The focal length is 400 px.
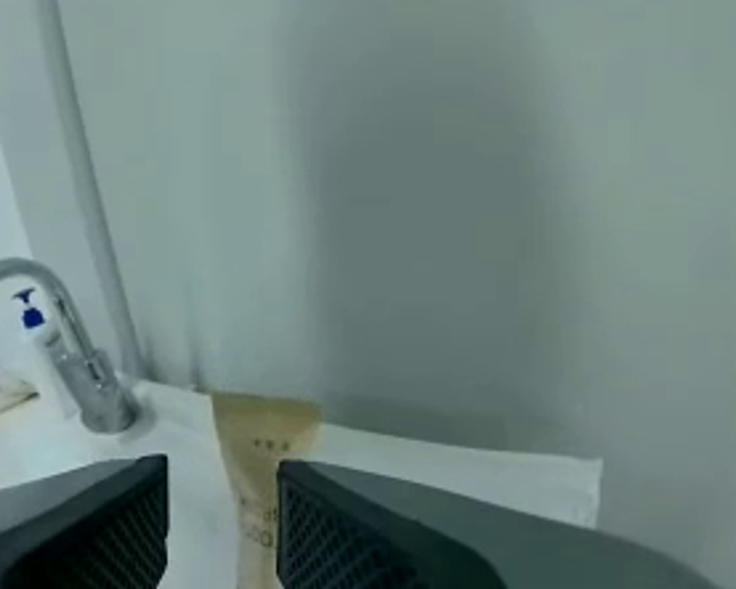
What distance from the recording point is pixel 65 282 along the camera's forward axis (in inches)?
22.18

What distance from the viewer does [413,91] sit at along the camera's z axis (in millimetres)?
359

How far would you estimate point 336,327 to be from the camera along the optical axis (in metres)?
0.491

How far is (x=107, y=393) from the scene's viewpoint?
0.427m

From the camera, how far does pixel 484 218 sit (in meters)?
0.381

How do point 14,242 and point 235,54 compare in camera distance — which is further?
point 14,242

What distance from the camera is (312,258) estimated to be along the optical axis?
1.541 feet

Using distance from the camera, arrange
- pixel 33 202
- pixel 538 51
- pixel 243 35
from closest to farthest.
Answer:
pixel 538 51 → pixel 243 35 → pixel 33 202

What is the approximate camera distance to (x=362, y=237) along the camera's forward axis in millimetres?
434

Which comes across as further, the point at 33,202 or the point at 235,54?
the point at 33,202

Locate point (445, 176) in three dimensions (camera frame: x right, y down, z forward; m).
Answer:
(0.075, -0.108, 0.379)

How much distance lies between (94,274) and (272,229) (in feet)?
1.321

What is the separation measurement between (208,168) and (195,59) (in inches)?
5.74

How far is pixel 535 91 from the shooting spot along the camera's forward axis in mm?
324

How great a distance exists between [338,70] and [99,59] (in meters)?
0.439

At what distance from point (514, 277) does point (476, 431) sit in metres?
0.178

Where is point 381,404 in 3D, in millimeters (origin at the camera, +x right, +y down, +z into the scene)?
(19, 134, 502)

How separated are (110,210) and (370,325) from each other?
0.504 metres

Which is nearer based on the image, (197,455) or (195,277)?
(197,455)

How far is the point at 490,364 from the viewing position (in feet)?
1.402

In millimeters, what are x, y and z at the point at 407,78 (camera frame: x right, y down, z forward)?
(46, -198, 356)

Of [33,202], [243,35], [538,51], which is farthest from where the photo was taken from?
[33,202]

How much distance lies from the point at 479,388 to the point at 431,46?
0.337 metres
